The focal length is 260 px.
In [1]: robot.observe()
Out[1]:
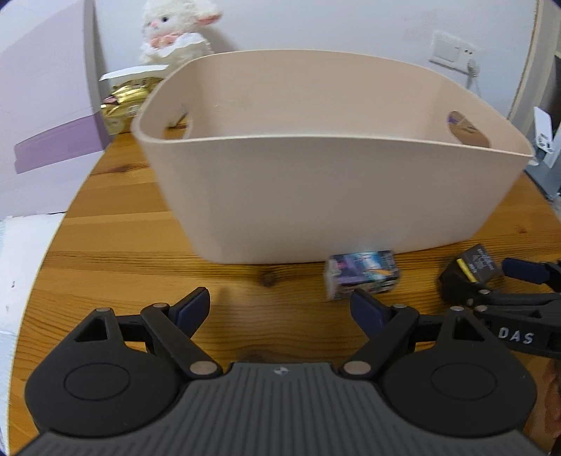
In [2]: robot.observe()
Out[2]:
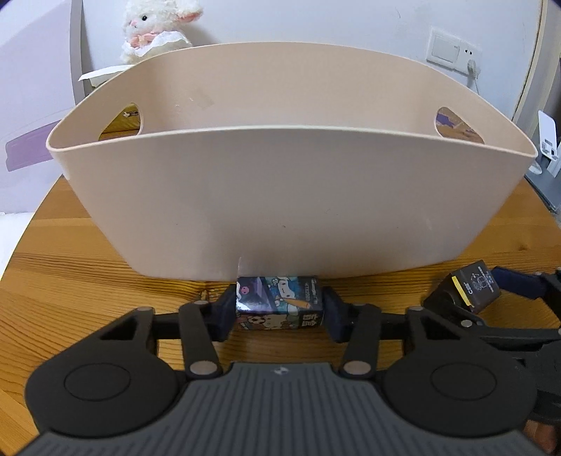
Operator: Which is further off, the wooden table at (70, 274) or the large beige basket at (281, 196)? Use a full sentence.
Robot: Ranking the wooden table at (70, 274) and the large beige basket at (281, 196) by depth, the farther comes out as the wooden table.
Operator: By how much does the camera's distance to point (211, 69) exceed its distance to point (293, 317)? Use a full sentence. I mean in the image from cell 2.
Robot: How much farther point (211, 69) is than point (293, 317) from the camera: 8.8 centimeters.
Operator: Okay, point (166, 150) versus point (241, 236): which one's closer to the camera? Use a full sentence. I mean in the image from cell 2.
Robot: Comparing point (166, 150) with point (241, 236), the nearer to the camera is point (166, 150).
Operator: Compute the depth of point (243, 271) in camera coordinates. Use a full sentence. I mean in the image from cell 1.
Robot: The distance between the lens and point (243, 271) is 19.8 centimeters.
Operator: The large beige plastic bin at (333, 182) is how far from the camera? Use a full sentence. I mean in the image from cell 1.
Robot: The large beige plastic bin at (333, 182) sits 12.5 centimeters from the camera.
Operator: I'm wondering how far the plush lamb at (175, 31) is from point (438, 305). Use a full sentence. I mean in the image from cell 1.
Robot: The actual distance between point (438, 305) and the plush lamb at (175, 31) is close to 52.8 centimeters.
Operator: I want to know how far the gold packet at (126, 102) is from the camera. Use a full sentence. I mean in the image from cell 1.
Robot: The camera is separated from the gold packet at (126, 102) by 32.4 centimeters.
